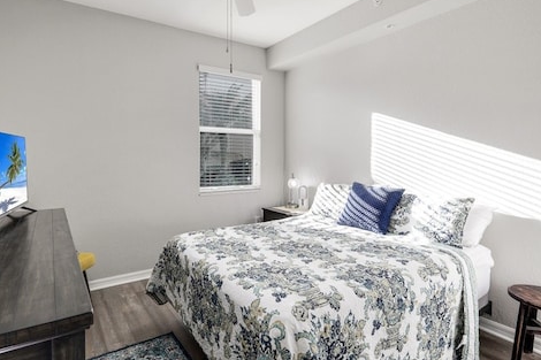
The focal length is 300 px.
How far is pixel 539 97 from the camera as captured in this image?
7.61 ft

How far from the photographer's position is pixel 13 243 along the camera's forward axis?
1.26 m

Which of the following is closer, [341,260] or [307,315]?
[307,315]

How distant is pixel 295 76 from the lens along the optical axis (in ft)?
13.8

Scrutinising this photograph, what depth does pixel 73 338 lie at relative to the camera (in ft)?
2.29

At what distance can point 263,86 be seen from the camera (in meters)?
4.16

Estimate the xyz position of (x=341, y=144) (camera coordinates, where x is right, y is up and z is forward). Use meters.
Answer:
(0.81, 0.43, 3.68)

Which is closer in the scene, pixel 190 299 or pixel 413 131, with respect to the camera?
pixel 190 299

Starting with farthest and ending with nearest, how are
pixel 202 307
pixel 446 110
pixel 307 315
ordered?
pixel 446 110
pixel 202 307
pixel 307 315

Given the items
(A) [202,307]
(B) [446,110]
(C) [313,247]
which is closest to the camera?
(A) [202,307]

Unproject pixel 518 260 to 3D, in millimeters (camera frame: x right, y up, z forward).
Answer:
(1789, -576, 2475)

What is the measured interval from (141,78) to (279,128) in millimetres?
2001

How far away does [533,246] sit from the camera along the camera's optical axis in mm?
2403

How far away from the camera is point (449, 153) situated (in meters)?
2.78

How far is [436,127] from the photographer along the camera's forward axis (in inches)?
112

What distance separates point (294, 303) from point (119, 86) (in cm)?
274

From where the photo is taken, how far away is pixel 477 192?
263 cm

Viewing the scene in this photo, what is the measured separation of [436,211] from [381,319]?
4.20 feet

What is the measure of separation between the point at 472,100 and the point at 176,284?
273 cm

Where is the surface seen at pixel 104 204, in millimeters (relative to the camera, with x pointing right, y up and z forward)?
(-1705, -243, 2957)

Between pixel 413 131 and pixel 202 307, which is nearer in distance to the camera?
pixel 202 307

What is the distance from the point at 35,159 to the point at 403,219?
3.30 meters

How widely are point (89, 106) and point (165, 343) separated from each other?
2.25 m
